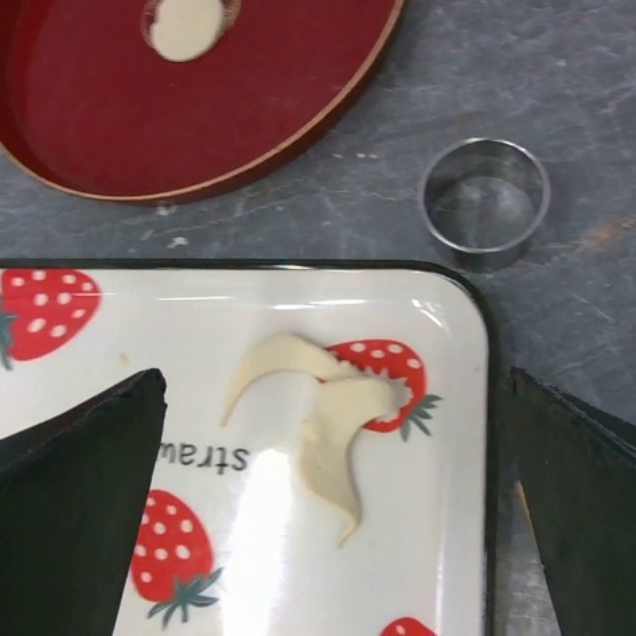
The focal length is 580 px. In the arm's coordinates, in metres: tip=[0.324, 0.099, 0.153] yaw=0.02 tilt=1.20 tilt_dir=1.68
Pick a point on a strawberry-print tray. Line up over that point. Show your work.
Strawberry-print tray: pixel (26, 334)
Spot straight below the gripper: (401, 437)
Gap right in the image ~ -0.224 m
Gap up in the image ~ 0.066 m
Image right, in the arm's axes = (cos(yaw), sin(yaw)) = (cos(0.02), sin(0.02)) = (1.000, 0.020)
Image up, in the arm's axes = (-sin(yaw), cos(yaw)) = (-0.020, 1.000)
Move = gap right * image right + gap up * image up = -0.224 * (1.000, 0.020) + 0.066 * (-0.020, 1.000) = (-0.225, 0.062) m
Goal = tip + move = (0.324, 0.099) + (-0.225, 0.062) = (0.099, 0.161) m
Length of the move = sqrt((-0.225)**2 + 0.062**2) = 0.233 m
Lined up to begin with (within 0.02 m)? 0.233 >= 0.02, so no
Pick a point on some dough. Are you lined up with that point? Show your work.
Dough: pixel (184, 34)
Spot straight below the gripper: (401, 437)
Gap right in the image ~ -0.133 m
Gap up in the image ~ 0.263 m
Image right, in the arm's axes = (cos(yaw), sin(yaw)) = (cos(0.02), sin(0.02)) = (1.000, 0.020)
Image up, in the arm's axes = (-sin(yaw), cos(yaw)) = (-0.020, 1.000)
Move = gap right * image right + gap up * image up = -0.133 * (1.000, 0.020) + 0.263 * (-0.020, 1.000) = (-0.138, 0.260) m
Goal = tip + move = (0.324, 0.099) + (-0.138, 0.260) = (0.186, 0.359) m
Length of the move = sqrt((-0.138)**2 + 0.260**2) = 0.294 m
Lined up (within 0.02 m)? 0.294 >= 0.02, so no
